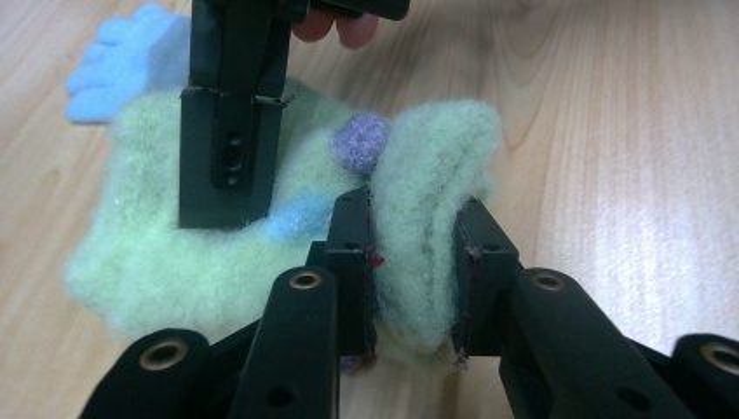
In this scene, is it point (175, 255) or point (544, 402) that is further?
point (175, 255)

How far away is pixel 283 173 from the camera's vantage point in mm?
102

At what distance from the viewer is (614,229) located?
0.375ft

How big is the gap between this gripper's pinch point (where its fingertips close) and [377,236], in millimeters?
26

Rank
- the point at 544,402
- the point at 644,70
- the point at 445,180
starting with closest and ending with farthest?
the point at 544,402 → the point at 445,180 → the point at 644,70

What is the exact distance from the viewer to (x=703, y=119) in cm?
12.4

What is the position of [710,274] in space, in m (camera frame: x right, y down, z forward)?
(0.093, 0.018, 0.103)

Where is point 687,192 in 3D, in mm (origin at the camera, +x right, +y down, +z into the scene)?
(97, -5, 114)

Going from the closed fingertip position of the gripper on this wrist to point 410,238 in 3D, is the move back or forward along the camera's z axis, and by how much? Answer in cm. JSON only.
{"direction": "back", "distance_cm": 2.8}

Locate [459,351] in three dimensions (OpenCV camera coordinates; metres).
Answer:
(0.019, 0.030, 0.081)

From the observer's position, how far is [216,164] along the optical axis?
0.084 metres

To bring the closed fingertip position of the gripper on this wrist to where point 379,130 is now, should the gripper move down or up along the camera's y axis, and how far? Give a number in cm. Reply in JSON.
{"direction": "up", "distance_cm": 2.8}

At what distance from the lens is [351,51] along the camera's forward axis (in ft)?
0.599

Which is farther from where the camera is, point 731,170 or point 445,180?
point 731,170

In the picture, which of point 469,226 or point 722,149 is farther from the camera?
point 722,149

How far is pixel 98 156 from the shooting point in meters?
0.194

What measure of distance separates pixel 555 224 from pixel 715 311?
0.044 metres

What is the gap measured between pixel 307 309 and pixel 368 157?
0.048 meters

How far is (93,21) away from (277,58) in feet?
0.912

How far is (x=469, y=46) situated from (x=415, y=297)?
0.416 feet

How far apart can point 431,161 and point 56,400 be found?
0.511 ft

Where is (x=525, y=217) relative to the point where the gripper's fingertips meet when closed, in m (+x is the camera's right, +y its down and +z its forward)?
(0.041, -0.005, 0.009)

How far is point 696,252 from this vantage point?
0.106 metres

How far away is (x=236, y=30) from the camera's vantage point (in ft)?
0.240

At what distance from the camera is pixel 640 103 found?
132 mm

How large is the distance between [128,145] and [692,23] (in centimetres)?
20.0

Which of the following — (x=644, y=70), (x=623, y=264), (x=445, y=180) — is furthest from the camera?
(x=644, y=70)
